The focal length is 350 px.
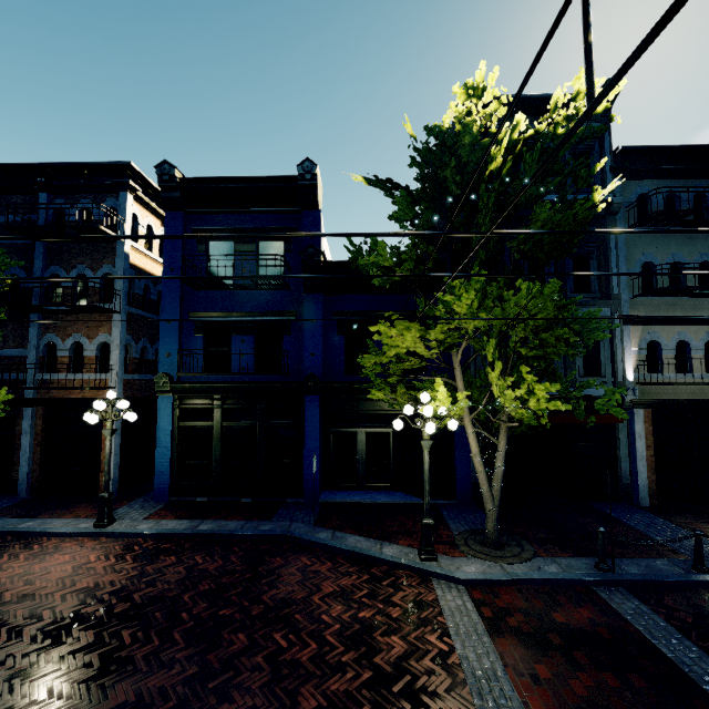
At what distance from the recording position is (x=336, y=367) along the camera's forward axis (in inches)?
484

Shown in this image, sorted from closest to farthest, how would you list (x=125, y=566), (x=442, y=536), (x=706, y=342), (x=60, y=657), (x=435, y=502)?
(x=60, y=657) → (x=125, y=566) → (x=442, y=536) → (x=435, y=502) → (x=706, y=342)

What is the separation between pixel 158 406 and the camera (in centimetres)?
1202

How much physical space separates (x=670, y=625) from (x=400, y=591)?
14.9ft

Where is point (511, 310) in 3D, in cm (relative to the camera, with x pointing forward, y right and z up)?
(744, 329, 92)

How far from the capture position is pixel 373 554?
320 inches

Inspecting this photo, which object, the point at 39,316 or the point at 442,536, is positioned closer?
the point at 442,536

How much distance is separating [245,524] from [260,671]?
16.8 feet

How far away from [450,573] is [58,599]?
759 centimetres

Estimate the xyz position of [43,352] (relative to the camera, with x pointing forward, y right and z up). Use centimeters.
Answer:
(1278, -1120, 6)

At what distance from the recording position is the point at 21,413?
1259 cm

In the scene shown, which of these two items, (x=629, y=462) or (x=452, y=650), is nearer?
(x=452, y=650)

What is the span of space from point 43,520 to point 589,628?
13523 millimetres

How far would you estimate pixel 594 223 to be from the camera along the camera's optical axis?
1277 cm

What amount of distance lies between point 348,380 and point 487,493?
5599 mm

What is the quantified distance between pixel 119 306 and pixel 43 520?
6945 millimetres

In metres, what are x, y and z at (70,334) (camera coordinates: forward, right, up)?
(12.77, -10.23, 0.74)

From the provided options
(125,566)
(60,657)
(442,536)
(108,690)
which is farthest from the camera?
(442,536)

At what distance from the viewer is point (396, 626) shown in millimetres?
5949

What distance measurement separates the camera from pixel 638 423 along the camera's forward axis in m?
11.6

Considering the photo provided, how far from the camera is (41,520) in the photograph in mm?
10172

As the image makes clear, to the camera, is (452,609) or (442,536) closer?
(452,609)

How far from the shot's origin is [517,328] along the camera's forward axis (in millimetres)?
8094
